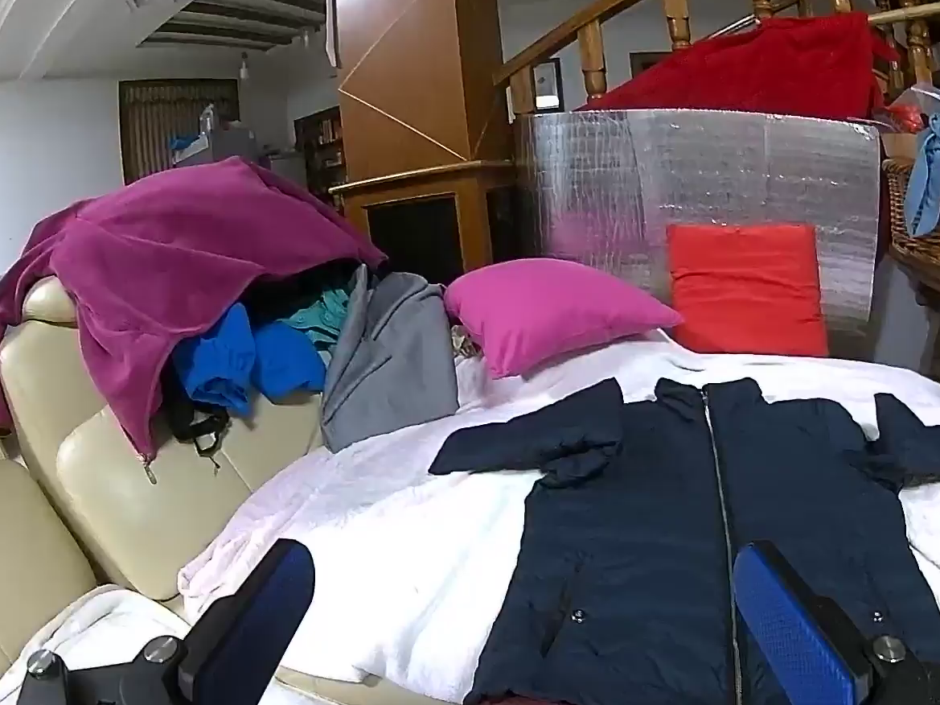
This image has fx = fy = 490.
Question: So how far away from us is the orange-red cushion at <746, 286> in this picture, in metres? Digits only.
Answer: 1.096

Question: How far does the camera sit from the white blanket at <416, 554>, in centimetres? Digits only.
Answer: 54.9

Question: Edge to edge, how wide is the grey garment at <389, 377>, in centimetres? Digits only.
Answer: 23.2

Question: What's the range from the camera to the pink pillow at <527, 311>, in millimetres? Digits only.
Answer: 851

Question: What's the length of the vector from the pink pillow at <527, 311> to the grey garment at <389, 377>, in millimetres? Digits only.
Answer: 280

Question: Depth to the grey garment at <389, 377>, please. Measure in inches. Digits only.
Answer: 35.0

